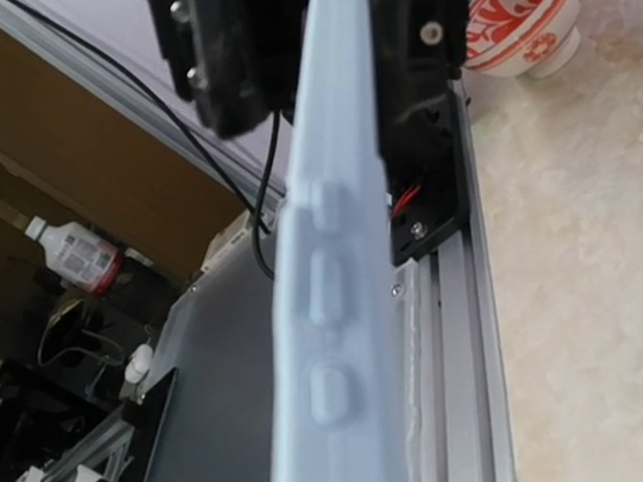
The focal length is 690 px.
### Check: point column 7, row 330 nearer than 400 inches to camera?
yep

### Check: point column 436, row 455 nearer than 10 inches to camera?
nope

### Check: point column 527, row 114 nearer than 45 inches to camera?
yep

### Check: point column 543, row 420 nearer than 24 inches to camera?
yep

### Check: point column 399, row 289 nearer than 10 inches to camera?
nope

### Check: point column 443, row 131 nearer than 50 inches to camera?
yep

